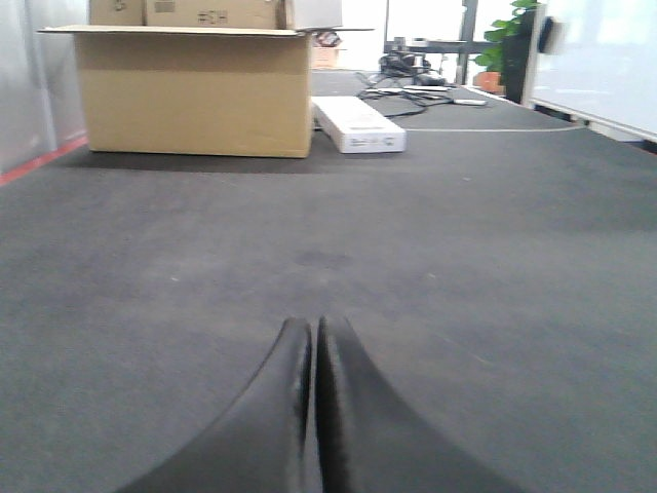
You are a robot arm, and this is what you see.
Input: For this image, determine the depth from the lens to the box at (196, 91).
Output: 100.7 cm or so.
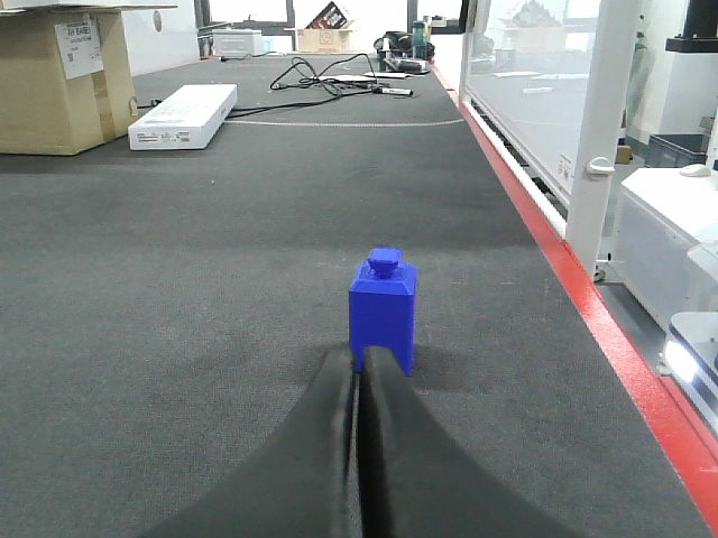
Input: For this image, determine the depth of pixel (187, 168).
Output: 95.2 cm or so.
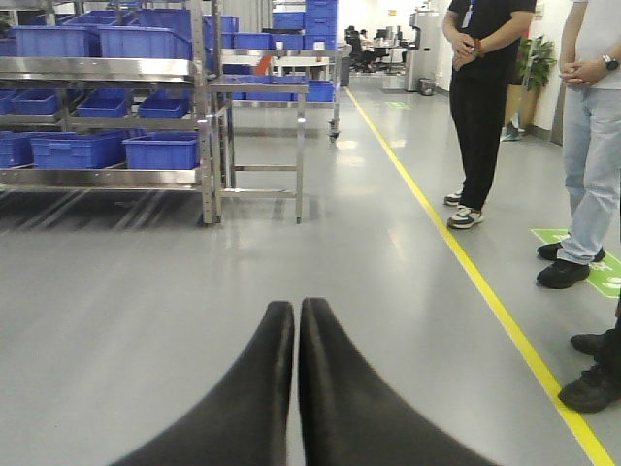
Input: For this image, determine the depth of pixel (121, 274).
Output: 213.5 cm or so.
